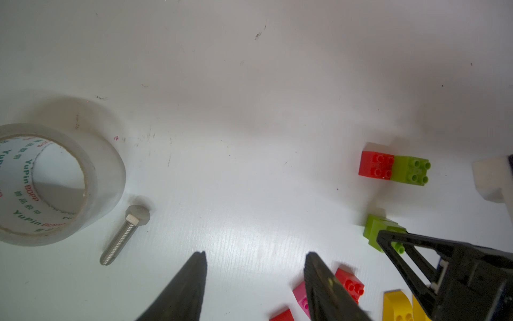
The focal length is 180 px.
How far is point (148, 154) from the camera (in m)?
0.201
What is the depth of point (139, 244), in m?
0.206
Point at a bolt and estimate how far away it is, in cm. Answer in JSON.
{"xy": [138, 214], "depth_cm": 18.8}
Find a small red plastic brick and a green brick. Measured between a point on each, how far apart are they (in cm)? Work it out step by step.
Small red plastic brick: at (376, 163), depth ≈ 23.5 cm
Green brick: at (410, 167), depth ≈ 22.5 cm
Gap across the image ≈ 3.6 cm
Depth gap = 23.5 − 22.5 = 1.0 cm
Total distance = √(gap across the image² + depth gap²) = √(3.6² + 1.0²) = 3.7 cm
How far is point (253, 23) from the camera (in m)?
0.212
